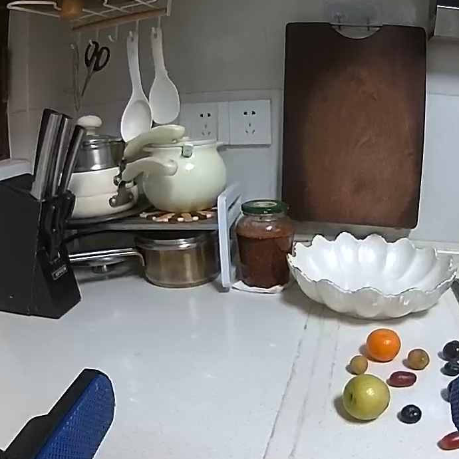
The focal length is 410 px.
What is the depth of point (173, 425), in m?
0.39
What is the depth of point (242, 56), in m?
0.75
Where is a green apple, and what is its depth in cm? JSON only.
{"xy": [366, 396], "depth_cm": 38.9}
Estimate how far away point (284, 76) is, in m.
0.73
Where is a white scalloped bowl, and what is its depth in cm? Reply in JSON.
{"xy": [399, 269], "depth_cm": 76.4}
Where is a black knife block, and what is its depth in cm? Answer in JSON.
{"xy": [29, 269], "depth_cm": 56.6}
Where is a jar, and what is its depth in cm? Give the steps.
Pixel: (262, 231)
Endpoints: (265, 199), (265, 288)
Size in the image = 288 − 199 = 89 px
Actual size ≈ 15.5 cm
Depth = focal length × actual size ÷ size in the image = 410 × 15.5 ÷ 89 = 71.4 cm
